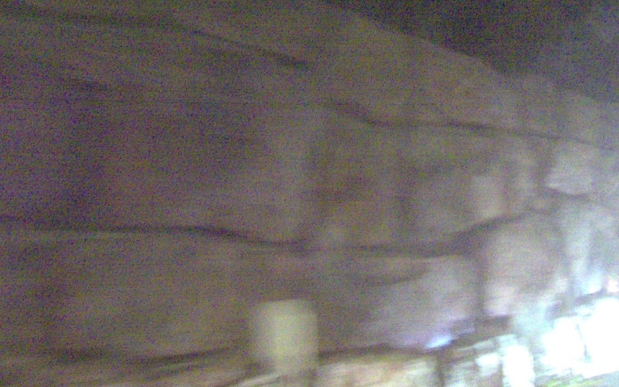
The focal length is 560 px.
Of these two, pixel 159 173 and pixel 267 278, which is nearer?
pixel 159 173

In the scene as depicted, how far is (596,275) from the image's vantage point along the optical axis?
14.9 feet

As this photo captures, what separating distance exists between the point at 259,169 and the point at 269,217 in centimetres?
23

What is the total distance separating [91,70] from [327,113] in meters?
1.18

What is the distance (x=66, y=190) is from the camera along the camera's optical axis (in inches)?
95.7

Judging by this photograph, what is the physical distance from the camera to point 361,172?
320 centimetres

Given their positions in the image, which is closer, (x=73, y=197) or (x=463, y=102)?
(x=73, y=197)

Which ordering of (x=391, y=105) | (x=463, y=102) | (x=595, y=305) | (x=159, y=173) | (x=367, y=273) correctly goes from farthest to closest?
1. (x=595, y=305)
2. (x=463, y=102)
3. (x=391, y=105)
4. (x=367, y=273)
5. (x=159, y=173)

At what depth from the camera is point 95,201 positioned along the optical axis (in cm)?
248

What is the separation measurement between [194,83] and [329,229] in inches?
39.3

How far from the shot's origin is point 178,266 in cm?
254

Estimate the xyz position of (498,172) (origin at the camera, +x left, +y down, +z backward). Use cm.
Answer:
(-134, -14, -389)

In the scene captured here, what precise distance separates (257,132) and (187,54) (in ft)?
1.51

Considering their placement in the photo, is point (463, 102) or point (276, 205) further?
point (463, 102)

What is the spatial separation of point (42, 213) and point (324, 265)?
130cm

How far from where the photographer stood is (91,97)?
248 centimetres

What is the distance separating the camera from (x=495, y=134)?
12.8 feet

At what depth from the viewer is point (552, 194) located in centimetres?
442

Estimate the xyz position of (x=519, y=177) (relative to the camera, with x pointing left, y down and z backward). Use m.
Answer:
(-1.53, -0.12, -3.98)

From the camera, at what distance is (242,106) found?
2.76 m

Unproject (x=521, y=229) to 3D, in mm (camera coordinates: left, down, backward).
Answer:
(-1547, 245, -3972)

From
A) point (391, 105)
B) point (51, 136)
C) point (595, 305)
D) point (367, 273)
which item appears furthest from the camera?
point (595, 305)

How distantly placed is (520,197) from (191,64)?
2.56 m
